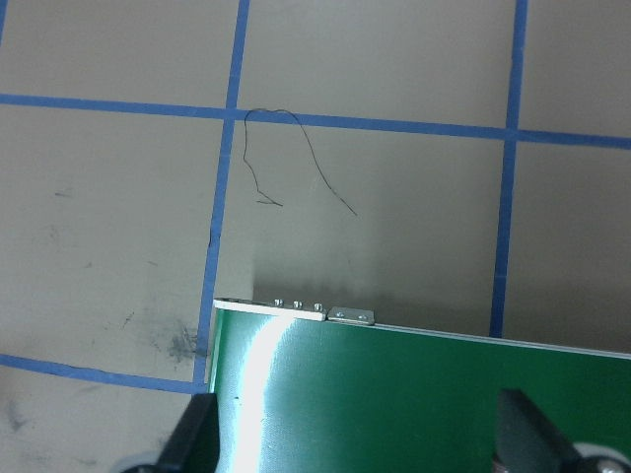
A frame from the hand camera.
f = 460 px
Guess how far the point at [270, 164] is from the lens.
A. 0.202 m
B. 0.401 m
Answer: B. 0.401 m
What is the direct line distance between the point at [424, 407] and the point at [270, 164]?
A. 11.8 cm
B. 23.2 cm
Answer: B. 23.2 cm
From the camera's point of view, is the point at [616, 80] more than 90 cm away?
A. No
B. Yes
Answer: A. No
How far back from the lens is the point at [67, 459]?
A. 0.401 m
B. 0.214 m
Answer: A. 0.401 m
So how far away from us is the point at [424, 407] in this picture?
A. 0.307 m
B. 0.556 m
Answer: A. 0.307 m
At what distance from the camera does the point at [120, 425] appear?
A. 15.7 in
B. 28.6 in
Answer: A. 15.7 in
